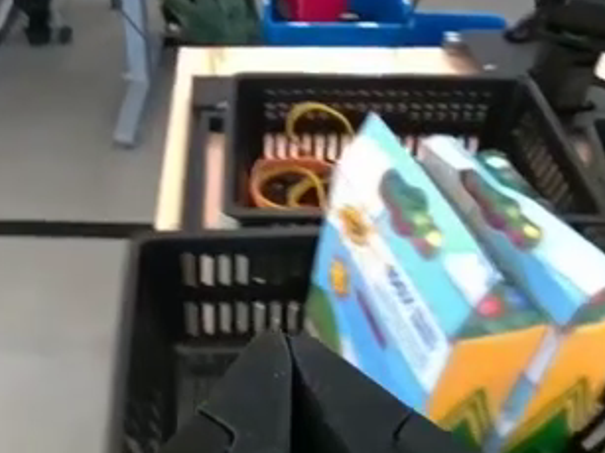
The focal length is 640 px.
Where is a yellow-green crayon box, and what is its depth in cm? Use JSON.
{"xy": [418, 312], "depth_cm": 15.8}
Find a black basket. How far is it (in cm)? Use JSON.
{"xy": [481, 109], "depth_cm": 32.9}
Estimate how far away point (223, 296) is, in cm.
25.8
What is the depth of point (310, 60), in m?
0.761
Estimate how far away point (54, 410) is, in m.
1.373
